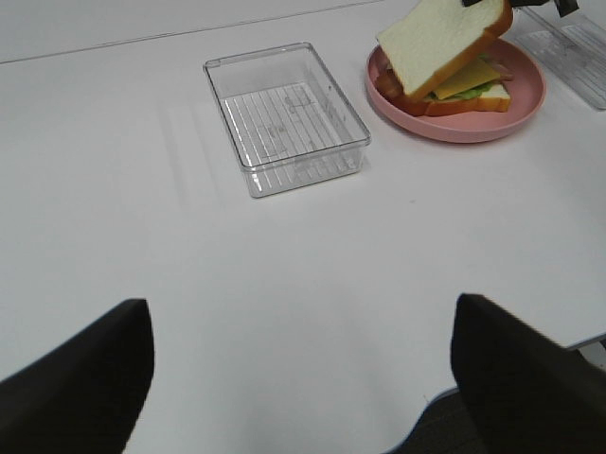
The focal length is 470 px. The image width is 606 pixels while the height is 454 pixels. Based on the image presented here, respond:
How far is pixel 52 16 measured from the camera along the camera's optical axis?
704mm

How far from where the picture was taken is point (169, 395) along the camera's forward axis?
0.347 m

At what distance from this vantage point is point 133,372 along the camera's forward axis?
4.21 inches

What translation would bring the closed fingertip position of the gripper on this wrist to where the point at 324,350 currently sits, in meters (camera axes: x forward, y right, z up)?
(0.249, 0.018, -0.082)

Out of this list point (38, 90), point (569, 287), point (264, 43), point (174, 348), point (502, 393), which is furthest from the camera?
point (264, 43)

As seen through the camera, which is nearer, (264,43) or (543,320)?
(543,320)

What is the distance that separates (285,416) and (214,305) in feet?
0.356

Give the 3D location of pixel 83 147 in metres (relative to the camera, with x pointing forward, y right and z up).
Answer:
(0.521, -0.241, 0.066)

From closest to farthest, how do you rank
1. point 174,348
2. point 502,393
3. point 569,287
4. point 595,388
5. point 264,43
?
point 595,388 < point 502,393 < point 174,348 < point 569,287 < point 264,43

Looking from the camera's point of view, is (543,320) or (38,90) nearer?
(543,320)

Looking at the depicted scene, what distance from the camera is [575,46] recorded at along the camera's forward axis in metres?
0.582

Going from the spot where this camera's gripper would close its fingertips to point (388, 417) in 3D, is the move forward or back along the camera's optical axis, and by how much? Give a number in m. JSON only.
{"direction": "forward", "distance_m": 0.217}

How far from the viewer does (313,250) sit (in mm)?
432

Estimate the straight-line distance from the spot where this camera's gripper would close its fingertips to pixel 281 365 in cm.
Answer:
25.9

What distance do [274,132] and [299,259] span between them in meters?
0.177

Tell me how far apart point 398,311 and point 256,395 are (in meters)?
0.133

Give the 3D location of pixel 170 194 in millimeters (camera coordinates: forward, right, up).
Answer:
(476, -133, 12)

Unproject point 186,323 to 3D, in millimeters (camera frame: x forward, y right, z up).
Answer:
(384, -94, -97)

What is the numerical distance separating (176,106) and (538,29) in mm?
522

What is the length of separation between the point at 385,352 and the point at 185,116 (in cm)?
35.4

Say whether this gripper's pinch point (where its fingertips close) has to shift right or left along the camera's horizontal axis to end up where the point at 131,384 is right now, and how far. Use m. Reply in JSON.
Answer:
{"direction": "left", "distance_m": 0.038}

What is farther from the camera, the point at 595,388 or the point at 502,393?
the point at 502,393

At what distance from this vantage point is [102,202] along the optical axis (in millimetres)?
469

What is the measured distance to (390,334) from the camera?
0.379m

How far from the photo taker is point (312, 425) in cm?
33.4

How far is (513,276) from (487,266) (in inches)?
0.90

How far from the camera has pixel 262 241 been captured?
43.8cm
